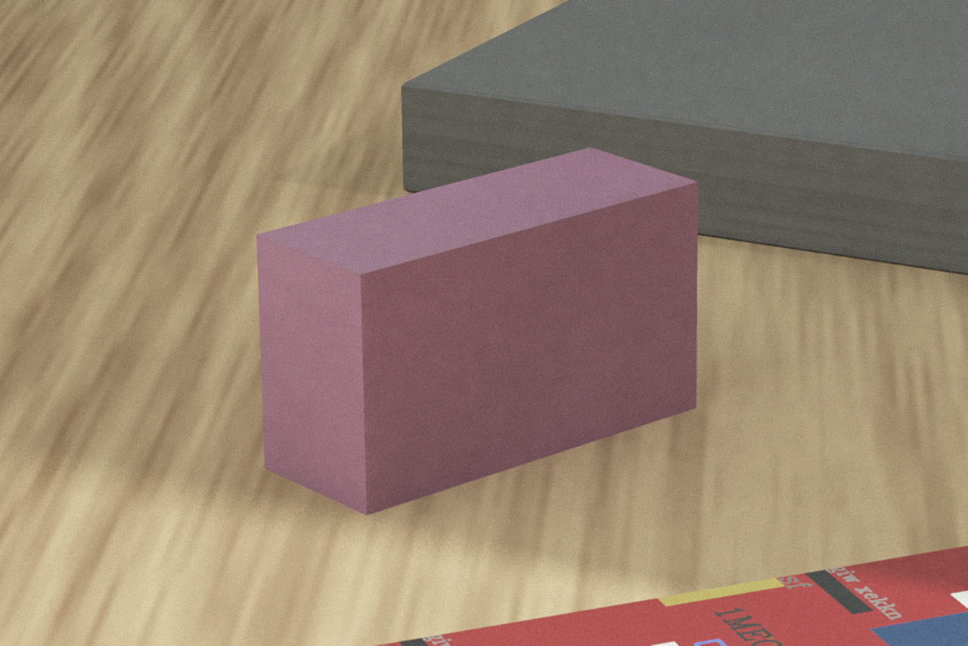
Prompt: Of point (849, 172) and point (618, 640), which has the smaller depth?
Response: point (618, 640)

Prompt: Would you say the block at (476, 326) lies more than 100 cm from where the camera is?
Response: no

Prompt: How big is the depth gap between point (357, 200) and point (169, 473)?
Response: 16.4 cm

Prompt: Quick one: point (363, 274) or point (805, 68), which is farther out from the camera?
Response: point (805, 68)

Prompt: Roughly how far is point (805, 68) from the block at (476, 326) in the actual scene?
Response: 20.9 cm

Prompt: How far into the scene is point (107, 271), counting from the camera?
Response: 82.6 cm

